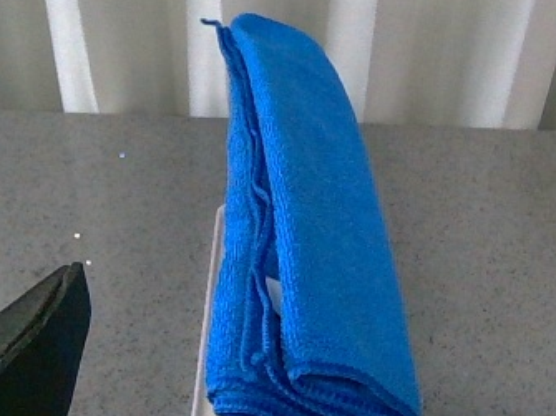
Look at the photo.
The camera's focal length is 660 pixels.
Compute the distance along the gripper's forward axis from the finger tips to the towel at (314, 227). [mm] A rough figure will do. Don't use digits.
One hundred ninety-two millimetres.

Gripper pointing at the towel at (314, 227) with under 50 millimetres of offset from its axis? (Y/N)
N.

